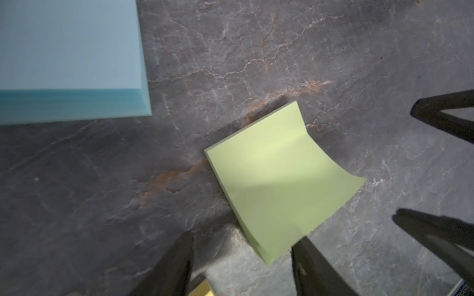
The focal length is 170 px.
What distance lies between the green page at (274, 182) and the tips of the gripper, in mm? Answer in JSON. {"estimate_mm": 42}
